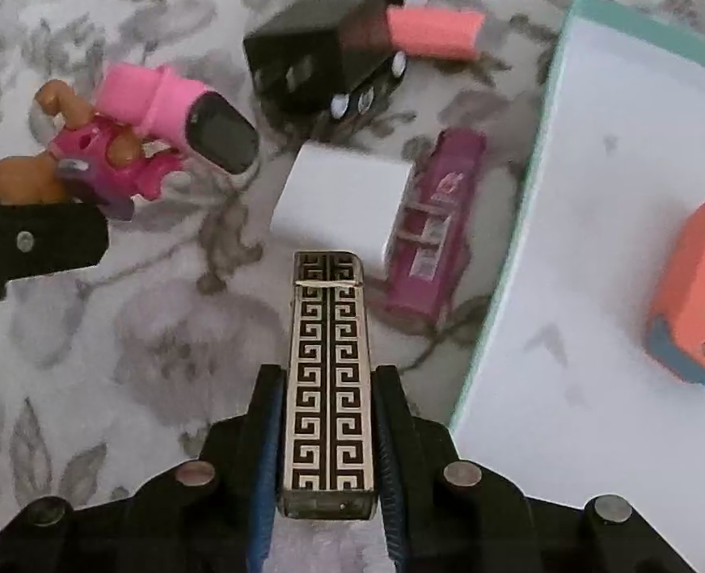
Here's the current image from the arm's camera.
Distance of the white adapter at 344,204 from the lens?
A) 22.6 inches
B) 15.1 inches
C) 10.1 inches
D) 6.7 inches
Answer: D) 6.7 inches
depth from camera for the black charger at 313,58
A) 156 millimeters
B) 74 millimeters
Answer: A) 156 millimeters
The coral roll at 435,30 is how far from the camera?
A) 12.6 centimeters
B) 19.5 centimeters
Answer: B) 19.5 centimeters
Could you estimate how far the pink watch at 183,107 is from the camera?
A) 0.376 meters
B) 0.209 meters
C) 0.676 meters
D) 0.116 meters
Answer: D) 0.116 meters
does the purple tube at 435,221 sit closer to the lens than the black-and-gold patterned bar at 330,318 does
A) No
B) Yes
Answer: A) No
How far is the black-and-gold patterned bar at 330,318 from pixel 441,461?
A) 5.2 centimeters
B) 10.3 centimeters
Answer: A) 5.2 centimeters
